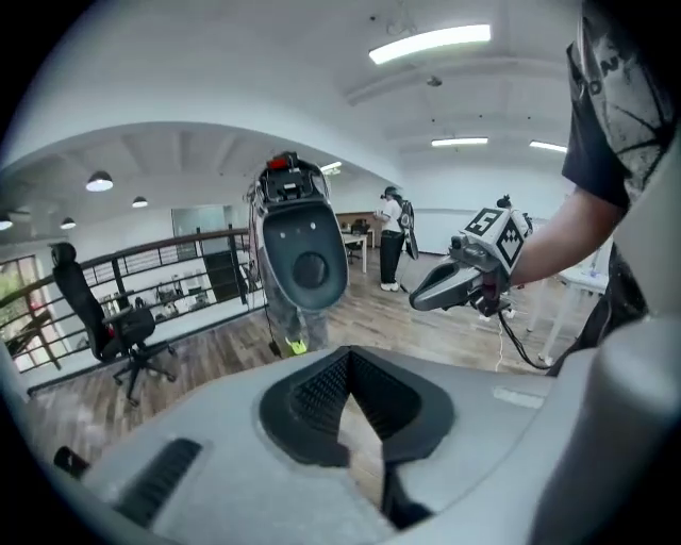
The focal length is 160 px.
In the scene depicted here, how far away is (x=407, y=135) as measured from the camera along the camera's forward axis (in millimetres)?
3397

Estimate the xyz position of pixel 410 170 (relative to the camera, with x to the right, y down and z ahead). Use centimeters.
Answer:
(212.4, -323.5, 452.5)

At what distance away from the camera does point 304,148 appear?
7.228 ft

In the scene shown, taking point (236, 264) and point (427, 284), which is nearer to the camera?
point (427, 284)

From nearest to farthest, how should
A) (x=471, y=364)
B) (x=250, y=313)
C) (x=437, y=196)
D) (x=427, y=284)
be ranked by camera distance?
(x=427, y=284) < (x=471, y=364) < (x=250, y=313) < (x=437, y=196)

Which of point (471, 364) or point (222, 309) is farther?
point (222, 309)

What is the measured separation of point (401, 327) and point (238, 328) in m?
1.726

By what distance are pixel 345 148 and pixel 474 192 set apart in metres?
3.723

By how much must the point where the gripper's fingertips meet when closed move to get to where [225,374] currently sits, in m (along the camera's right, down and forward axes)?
(-0.910, 0.732, 0.811)

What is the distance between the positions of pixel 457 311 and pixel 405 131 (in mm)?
4371

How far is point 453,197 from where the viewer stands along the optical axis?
3.967 m

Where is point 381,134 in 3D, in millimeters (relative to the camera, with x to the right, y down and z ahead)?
(969, -3590, 3448)

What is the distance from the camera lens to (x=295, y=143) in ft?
6.563

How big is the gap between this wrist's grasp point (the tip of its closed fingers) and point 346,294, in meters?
2.318

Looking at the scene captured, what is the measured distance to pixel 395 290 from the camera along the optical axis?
8.111 feet

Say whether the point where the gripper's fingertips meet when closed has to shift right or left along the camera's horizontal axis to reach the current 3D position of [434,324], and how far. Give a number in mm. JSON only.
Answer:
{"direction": "right", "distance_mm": 945}

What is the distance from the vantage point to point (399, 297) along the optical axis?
2210 millimetres

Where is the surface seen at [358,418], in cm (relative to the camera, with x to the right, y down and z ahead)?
(7.3, 81.9, 69.6)

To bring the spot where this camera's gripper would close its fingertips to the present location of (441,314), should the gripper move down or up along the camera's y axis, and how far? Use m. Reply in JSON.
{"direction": "down", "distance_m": 0.467}

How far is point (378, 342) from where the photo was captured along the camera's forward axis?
134.7 cm

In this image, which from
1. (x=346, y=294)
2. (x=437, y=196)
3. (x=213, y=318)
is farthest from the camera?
(x=437, y=196)

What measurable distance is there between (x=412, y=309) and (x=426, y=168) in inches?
182.57

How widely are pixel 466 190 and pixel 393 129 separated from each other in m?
2.624

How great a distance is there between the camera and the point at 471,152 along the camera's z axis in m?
3.137

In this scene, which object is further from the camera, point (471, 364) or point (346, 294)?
point (346, 294)

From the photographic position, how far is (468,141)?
229.1cm

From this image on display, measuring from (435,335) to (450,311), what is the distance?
0.587m
